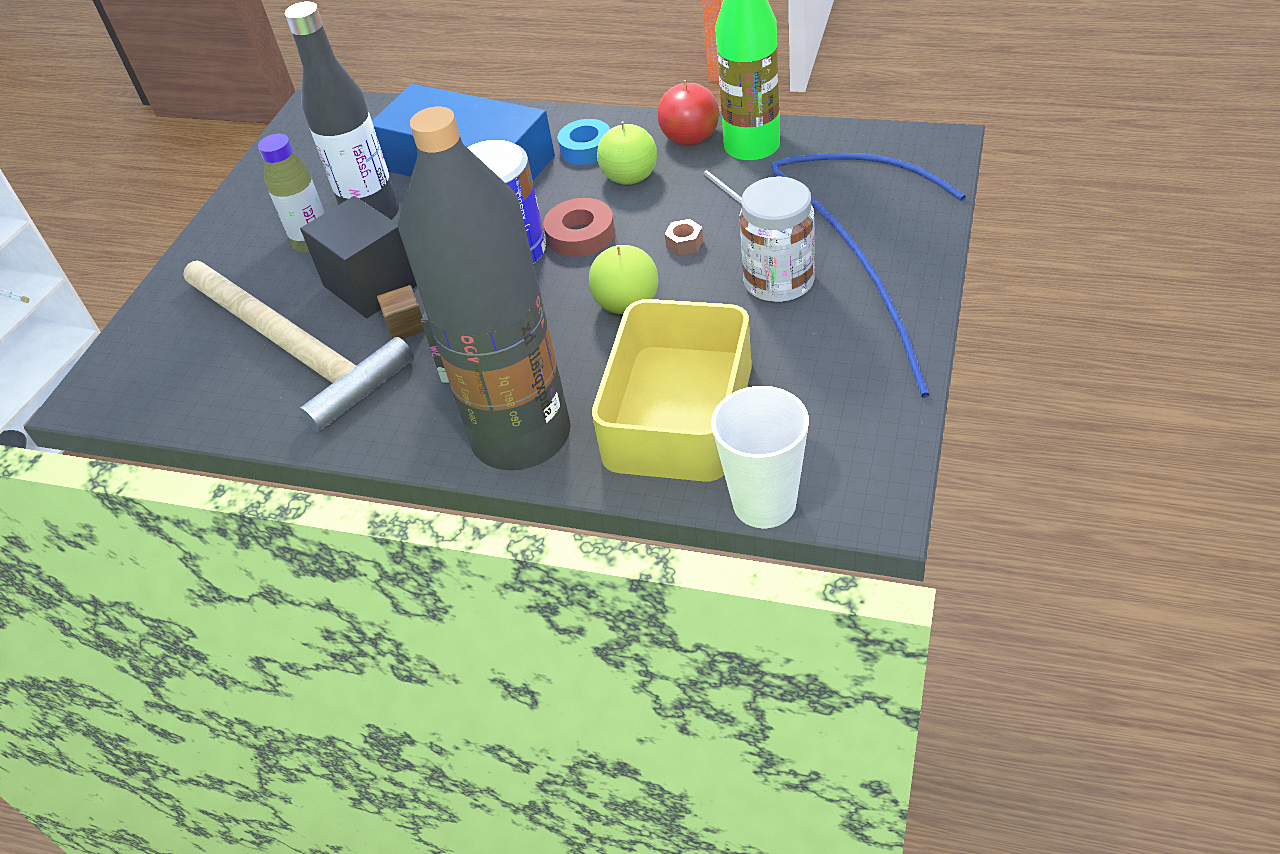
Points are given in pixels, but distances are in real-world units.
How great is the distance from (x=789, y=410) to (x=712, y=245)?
1.048 feet

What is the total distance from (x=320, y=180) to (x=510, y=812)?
2.556 ft

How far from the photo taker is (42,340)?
2280 mm

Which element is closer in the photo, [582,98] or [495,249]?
[495,249]

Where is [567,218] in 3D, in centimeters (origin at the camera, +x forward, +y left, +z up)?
(118.2, 7.3, 21.0)

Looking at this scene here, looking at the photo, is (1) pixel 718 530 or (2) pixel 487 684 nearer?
(2) pixel 487 684

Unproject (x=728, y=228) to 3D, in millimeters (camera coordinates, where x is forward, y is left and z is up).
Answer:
(1163, -88, 197)

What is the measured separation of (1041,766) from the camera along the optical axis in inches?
63.98

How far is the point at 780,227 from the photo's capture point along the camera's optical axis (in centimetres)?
101.5

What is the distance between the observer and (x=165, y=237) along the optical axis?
270.6 centimetres

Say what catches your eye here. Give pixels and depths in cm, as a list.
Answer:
- bin [670, 387]: 102.1 cm

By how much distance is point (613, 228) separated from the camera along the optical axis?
1.17m

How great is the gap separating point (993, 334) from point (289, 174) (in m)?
1.45

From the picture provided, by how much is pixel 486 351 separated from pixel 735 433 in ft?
0.65

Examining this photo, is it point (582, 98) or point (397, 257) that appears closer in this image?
point (397, 257)

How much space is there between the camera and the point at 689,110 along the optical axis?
1.22 m

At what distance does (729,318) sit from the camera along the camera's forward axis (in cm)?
101.1

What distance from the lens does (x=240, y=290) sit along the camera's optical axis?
114.7cm
